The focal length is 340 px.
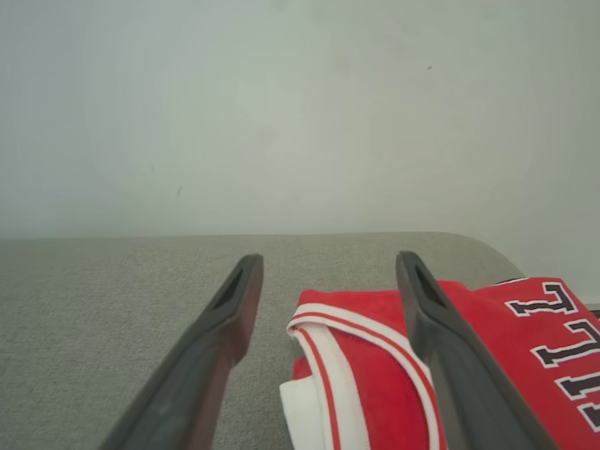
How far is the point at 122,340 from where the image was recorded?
0.22 meters

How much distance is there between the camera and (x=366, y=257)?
0.35 metres

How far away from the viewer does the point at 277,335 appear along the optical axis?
0.793 feet

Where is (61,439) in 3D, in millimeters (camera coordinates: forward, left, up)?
(175, 118, -106)

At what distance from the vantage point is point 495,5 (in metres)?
0.38

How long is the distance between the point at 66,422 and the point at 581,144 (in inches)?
25.46

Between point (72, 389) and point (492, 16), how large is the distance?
0.54 meters

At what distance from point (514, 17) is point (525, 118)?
0.437 ft

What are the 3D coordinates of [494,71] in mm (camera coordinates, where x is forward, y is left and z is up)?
(419, -258, 204)

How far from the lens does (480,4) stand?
38.0 cm

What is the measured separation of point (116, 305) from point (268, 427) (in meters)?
0.14

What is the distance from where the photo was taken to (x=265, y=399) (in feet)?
0.66

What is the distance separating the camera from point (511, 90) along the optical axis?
1.402ft

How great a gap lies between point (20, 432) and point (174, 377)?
0.17 m

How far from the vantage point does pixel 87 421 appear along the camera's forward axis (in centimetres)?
18.3

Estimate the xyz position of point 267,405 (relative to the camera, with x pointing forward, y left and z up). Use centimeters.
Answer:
(19.9, 1.9, -10.5)

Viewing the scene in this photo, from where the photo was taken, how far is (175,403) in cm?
6.5
